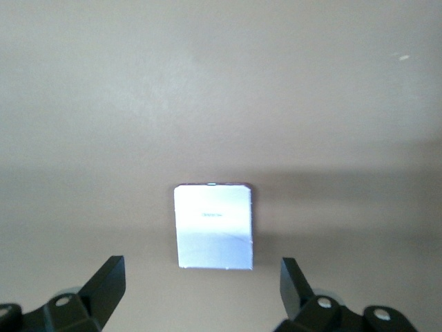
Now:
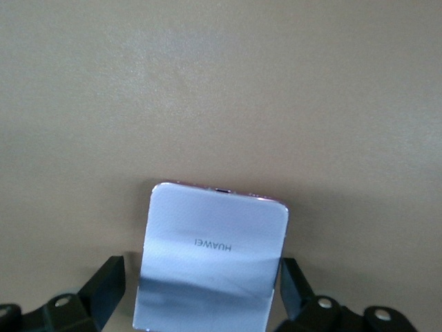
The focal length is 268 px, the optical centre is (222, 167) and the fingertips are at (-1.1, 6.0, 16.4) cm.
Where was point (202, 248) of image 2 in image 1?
[206, 217]
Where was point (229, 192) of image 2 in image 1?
[217, 184]
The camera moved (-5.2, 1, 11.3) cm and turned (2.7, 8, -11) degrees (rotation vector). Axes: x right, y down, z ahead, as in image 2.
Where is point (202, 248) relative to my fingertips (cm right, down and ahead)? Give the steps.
In image 1: (206, 217)
Lens distortion: small
Without the rotation = (206, 217) rotated by (-2.7, -8, 11) degrees = (157, 224)
Shift in x = 157 - 202 = -45 px
Pixels from centre = 157 - 222 = -65 px
Depth = (focal length × move right - pixels from centre × move ahead) / shift = (268 × (-5.2) - (-65) × 11.3) / (-45) = (-1393.6 - (-734.5)) / (-45) = -659.1 / (-45) = 14.6 cm
Right of the camera = (x - centre x) × depth / focal length = (202 - 222) × 14.6 / 268 = -1.1 cm
Down from the camera = (y - centre y) × depth / focal length = (248 - 167) × 14.6 / 268 = 4.4 cm
Offset = (right, down, depth) - fingertips = (-1.1, 4.4, 14.6) - (-1.1, 6.0, 16.4) = (0.0, -1.6, -1.8) cm
Between the fingers? maybe
